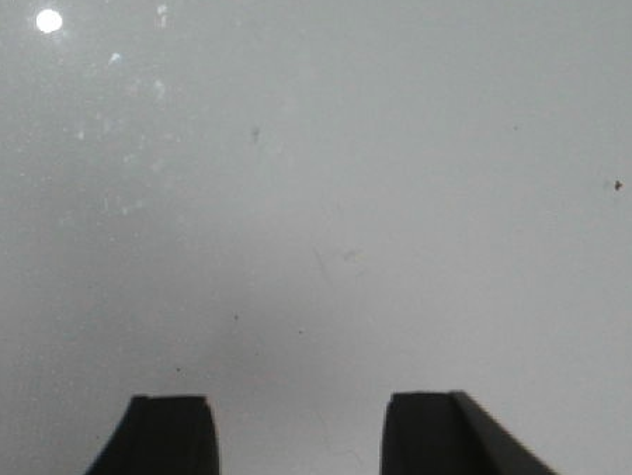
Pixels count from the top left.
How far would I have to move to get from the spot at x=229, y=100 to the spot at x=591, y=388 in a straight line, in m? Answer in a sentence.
From the spot at x=229, y=100 to the spot at x=591, y=388 it is 0.182 meters.
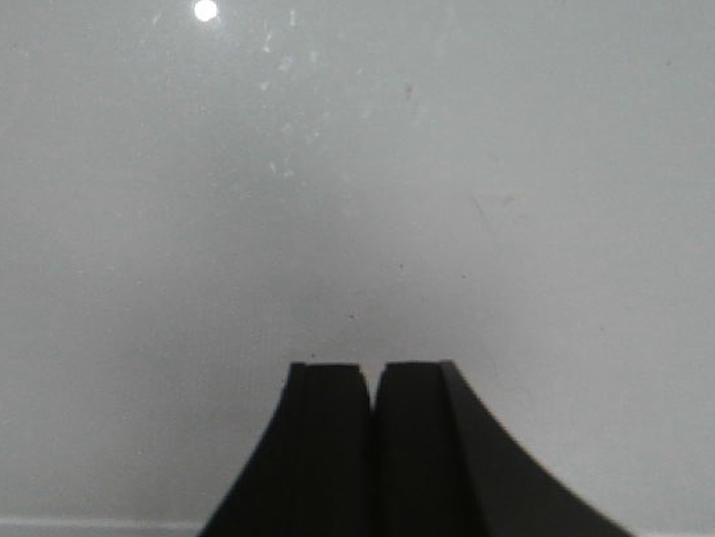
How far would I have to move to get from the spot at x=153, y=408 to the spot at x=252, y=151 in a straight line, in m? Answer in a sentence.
From the spot at x=153, y=408 to the spot at x=252, y=151 it is 0.111 meters.
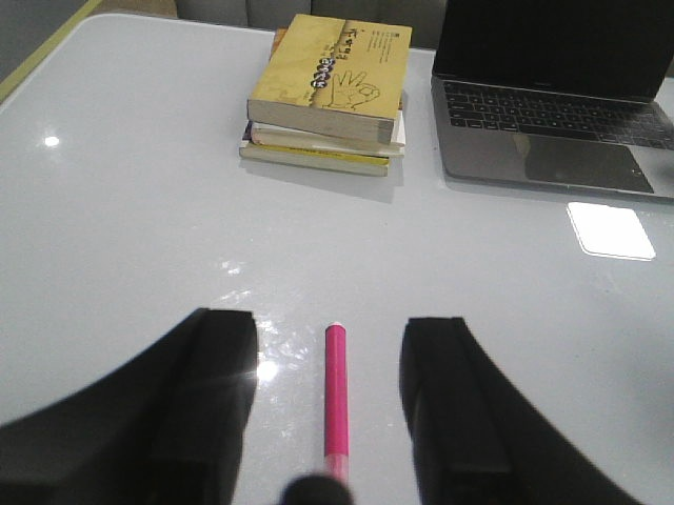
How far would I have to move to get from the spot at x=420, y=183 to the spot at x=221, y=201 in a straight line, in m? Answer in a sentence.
From the spot at x=420, y=183 to the spot at x=221, y=201 it is 0.202 meters.
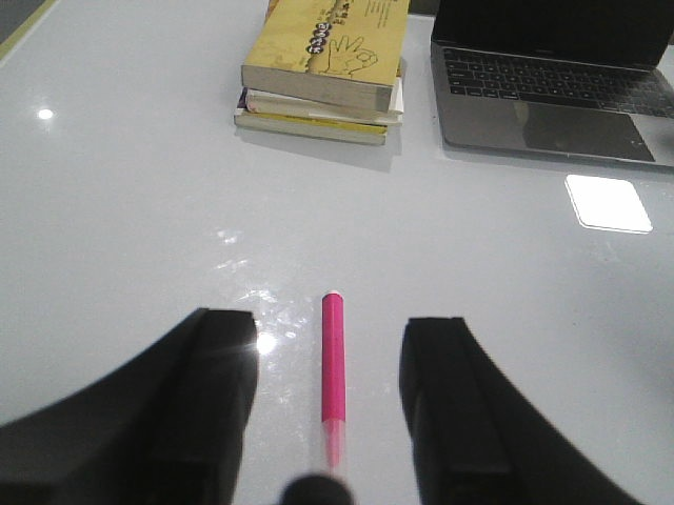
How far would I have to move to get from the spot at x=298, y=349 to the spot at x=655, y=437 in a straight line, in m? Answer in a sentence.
From the spot at x=298, y=349 to the spot at x=655, y=437 it is 0.246 meters.
